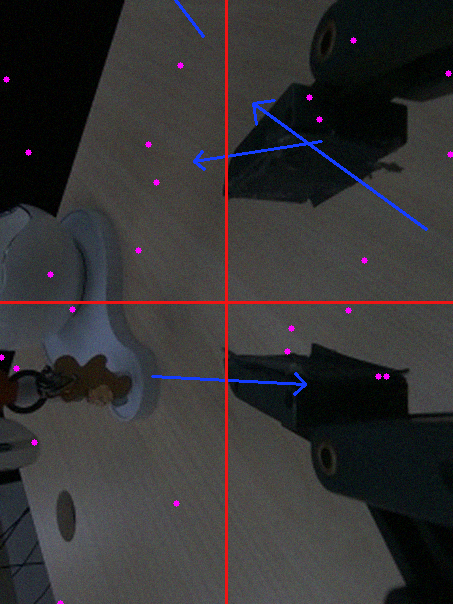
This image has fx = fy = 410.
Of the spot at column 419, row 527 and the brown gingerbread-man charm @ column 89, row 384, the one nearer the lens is the spot at column 419, row 527.
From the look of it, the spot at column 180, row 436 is 11 inches from the camera.
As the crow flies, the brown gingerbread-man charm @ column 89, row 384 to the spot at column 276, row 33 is 10 inches.
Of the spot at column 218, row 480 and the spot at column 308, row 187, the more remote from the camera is the spot at column 218, row 480.
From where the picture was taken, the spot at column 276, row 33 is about 10 inches away.
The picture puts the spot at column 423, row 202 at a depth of 7 inches.
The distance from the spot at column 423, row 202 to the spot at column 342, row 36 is 5 inches.
